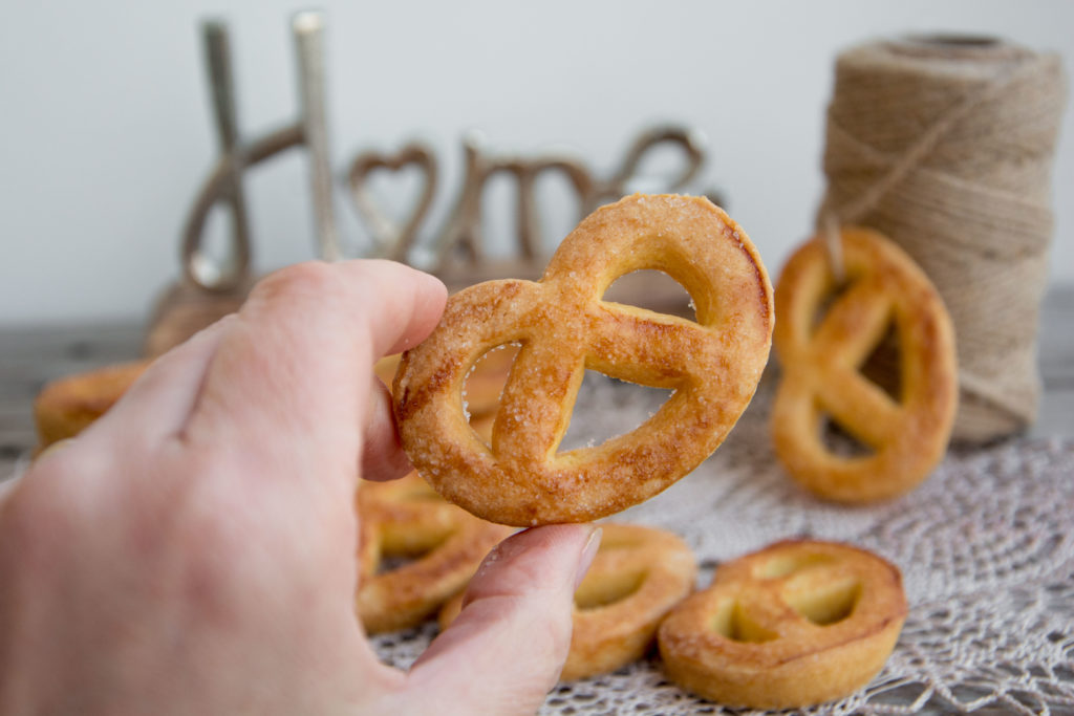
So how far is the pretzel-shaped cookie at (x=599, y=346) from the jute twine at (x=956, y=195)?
0.192 m
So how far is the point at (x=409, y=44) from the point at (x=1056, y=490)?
0.290 m
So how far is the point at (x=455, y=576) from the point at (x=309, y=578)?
0.135 m
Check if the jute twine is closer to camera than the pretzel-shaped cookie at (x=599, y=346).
No
